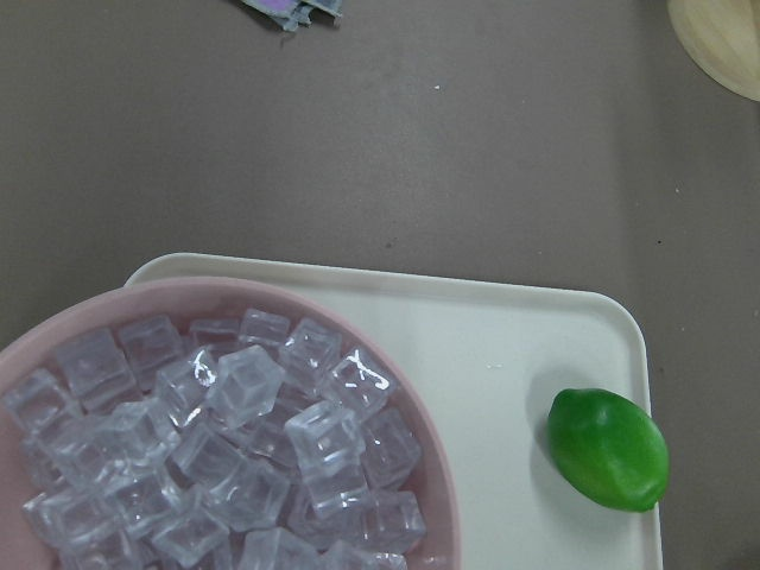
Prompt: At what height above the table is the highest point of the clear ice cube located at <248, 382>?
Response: The top of the clear ice cube located at <248, 382> is 9cm above the table.

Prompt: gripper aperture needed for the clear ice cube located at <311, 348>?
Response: The breadth of the clear ice cube located at <311, 348> is about 2cm.

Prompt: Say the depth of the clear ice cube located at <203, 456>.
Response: The clear ice cube located at <203, 456> lies at roughly 23cm from the camera.

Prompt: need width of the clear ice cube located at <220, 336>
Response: The breadth of the clear ice cube located at <220, 336> is about 2cm.

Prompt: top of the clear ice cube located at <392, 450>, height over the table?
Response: Measured up from the table, the highest point of the clear ice cube located at <392, 450> is at 9cm.

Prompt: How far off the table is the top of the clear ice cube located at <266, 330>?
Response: The top of the clear ice cube located at <266, 330> is 9cm above the table.

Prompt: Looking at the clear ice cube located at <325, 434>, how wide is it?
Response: The width across the clear ice cube located at <325, 434> works out to 3cm.

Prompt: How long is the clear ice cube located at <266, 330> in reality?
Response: The object referred to as the clear ice cube located at <266, 330> is roughly 2cm long.

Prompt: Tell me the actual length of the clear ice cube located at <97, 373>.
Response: Judging from the image, the clear ice cube located at <97, 373> is about 3cm long.

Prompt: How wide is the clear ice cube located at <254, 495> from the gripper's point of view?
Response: The real width of the clear ice cube located at <254, 495> is roughly 3cm.

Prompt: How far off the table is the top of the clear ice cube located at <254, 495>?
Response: The top of the clear ice cube located at <254, 495> is 7cm above the table.

